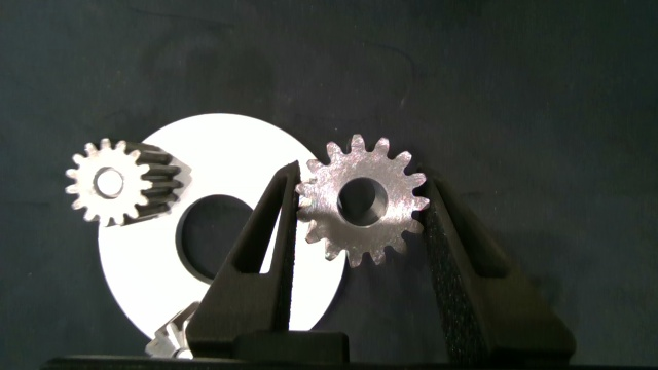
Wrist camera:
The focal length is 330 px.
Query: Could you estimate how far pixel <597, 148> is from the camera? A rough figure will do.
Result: About 184 mm
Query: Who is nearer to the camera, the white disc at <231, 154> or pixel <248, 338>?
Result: Pixel <248, 338>
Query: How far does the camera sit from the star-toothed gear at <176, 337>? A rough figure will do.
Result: About 163 mm
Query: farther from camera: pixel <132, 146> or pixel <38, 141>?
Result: Pixel <38, 141>
